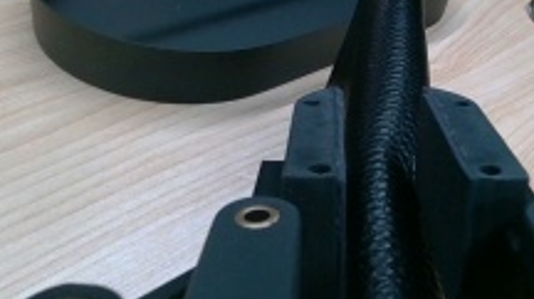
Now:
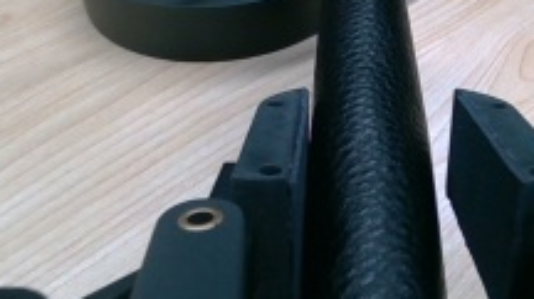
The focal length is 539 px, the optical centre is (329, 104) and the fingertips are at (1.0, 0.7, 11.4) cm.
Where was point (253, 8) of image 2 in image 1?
[211, 56]
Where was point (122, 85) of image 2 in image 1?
[64, 114]
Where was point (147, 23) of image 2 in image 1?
[98, 53]
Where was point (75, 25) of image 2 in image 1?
[19, 42]
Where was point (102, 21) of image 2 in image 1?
[50, 42]
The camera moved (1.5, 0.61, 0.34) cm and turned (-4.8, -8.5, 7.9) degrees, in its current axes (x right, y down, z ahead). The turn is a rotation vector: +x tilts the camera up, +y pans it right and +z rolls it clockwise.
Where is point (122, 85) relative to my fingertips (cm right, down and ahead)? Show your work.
In image 1: (64, 114)
Lens distortion: small
With the camera's turn undone = (64, 114) rotated by (4.8, 8.5, -7.9) degrees = (158, 99)
Parallax in x = 158 - 122 = 36 px
Pixels from centre = 158 - 329 = -171 px
Depth = (focal length · move right - pixels from centre · move ahead) / parallax = (539 · 1.5 - (-171) · 0.34) / 36 = (808.5 - (-58.14)) / 36 = 866.64 / 36 = 24.1 cm
Right of the camera = (x - centre x) · depth / focal length = (122 - 329) · 24.1 / 539 = -9.3 cm
Down from the camera = (y - centre y) · depth / focal length = (85 - 104) · 24.1 / 539 = -0.8 cm
From the fingertips = (right, down, depth) - fingertips = (-9.3, -0.8, 24.1) - (1.0, 0.7, 11.4) = (-10.3, -1.5, 12.7) cm
Would the fingertips close on that exact spot? no
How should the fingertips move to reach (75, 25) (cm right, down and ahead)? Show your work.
In image 1: (19, 42)
Lens distortion: small
With the camera's turn undone = (19, 42) rotated by (4.8, 8.5, -7.9) degrees = (107, 37)
Parallax in x = 107 - 75 = 32 px
Pixels from centre = 107 - 329 = -222 px
Depth = (focal length · move right - pixels from centre · move ahead) / parallax = (539 · 1.5 - (-222) · 0.34) / 32 = (808.5 - (-75.48)) / 32 = 883.98 / 32 = 27.6 cm
Right of the camera = (x - centre x) · depth / focal length = (75 - 329) · 27.6 / 539 = -13.0 cm
Down from the camera = (y - centre y) · depth / focal length = (25 - 104) · 27.6 / 539 = -4.0 cm
From the fingertips = (right, down, depth) - fingertips = (-13.0, -4.0, 27.6) - (1.0, 0.7, 11.4) = (-14.0, -4.7, 16.2) cm
Would the fingertips close on that exact spot? no
